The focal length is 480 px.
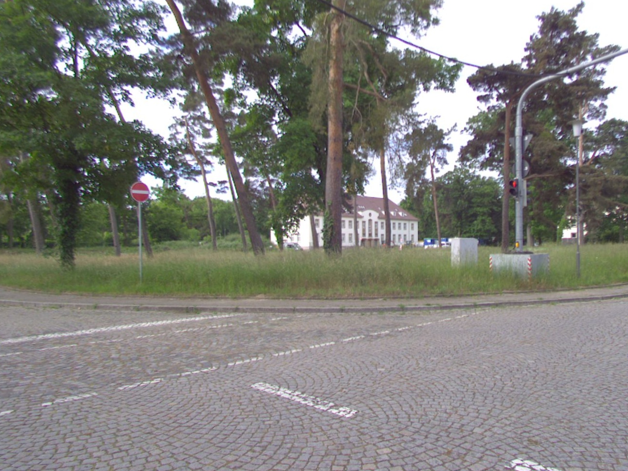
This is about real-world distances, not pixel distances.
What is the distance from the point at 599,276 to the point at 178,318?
44.5 feet

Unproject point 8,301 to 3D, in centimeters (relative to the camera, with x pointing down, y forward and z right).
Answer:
(188, 1520, -888)

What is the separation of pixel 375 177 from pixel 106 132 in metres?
9.42

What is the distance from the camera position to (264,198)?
70.0 m

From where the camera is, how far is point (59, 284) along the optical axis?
56.3 feet

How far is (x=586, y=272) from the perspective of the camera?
15.2 meters

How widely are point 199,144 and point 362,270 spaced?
47857 millimetres

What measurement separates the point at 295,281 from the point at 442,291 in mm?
4174

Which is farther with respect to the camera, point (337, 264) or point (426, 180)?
point (426, 180)

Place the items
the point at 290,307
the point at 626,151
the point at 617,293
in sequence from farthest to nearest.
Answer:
the point at 626,151 > the point at 617,293 > the point at 290,307

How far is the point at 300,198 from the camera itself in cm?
2635

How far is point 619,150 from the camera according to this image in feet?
211

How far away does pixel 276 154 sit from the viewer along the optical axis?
26.5 m

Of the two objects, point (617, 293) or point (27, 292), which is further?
point (27, 292)

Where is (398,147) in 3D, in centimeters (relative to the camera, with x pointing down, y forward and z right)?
(-269, 1496, 268)

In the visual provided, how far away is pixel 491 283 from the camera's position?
1416 cm

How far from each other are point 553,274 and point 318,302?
297 inches

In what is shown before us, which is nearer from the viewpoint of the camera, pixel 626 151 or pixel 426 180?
pixel 426 180

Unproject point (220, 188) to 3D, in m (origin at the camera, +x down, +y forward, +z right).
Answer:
(-5.80, 62.58, -11.60)

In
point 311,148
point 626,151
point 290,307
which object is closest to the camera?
point 290,307

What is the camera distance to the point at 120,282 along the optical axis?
1562cm

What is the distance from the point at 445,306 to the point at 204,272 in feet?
23.6

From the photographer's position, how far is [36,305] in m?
14.2
